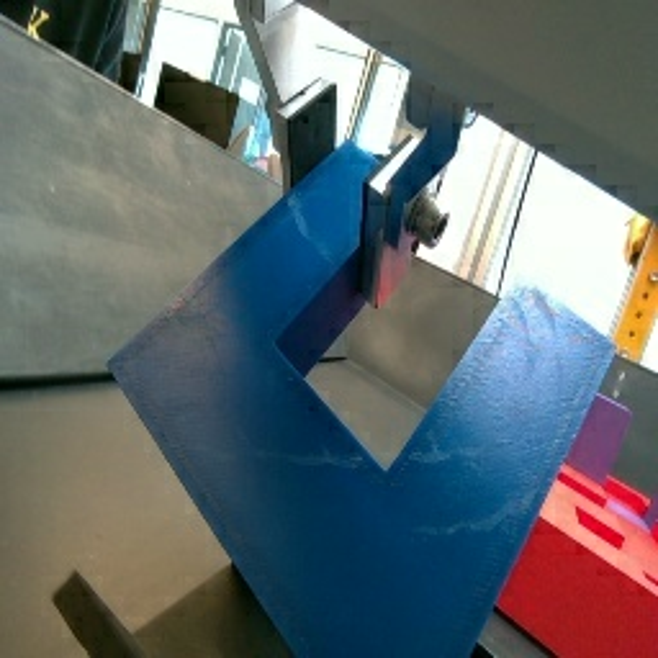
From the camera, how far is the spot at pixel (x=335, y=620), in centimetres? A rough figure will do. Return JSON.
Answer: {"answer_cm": 12}
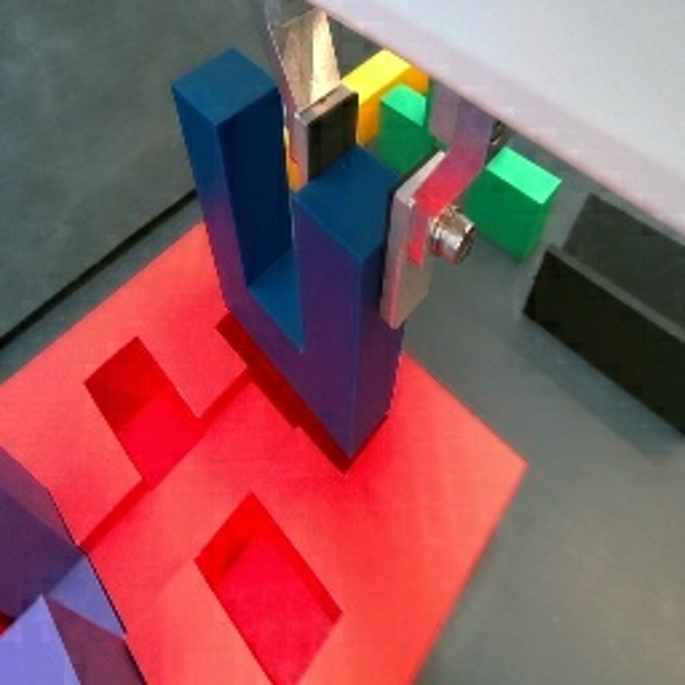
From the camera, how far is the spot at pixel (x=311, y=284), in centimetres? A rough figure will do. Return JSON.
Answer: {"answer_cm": 15}
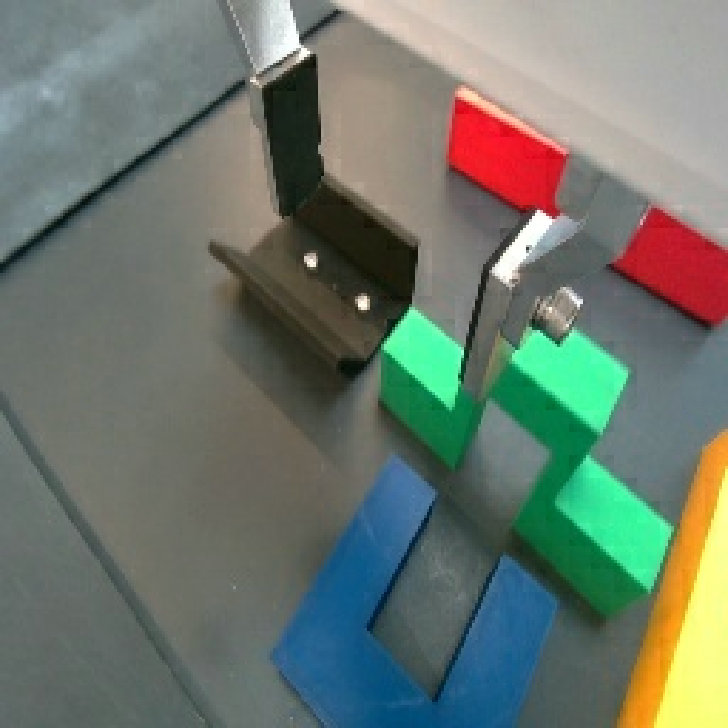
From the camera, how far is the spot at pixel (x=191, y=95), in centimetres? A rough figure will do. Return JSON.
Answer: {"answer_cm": 43}
